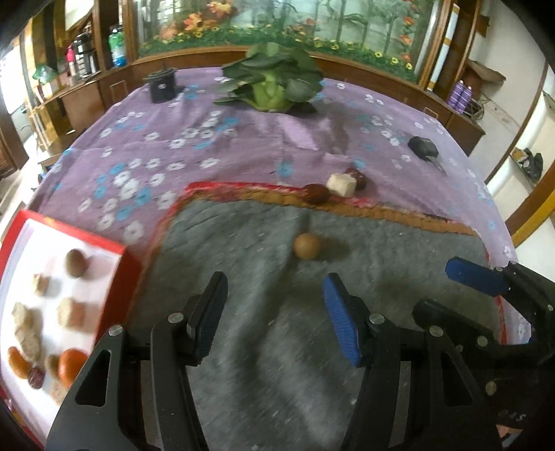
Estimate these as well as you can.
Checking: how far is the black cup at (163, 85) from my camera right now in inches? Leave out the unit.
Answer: 11.8
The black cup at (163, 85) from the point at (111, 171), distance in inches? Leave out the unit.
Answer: 8.6
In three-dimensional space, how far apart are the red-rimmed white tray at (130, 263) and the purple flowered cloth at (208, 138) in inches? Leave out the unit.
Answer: 7.4
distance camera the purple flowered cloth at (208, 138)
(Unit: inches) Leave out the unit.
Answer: 9.9
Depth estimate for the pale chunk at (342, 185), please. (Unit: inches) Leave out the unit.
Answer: 7.5
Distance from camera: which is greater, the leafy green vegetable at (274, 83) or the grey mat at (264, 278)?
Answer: leafy green vegetable
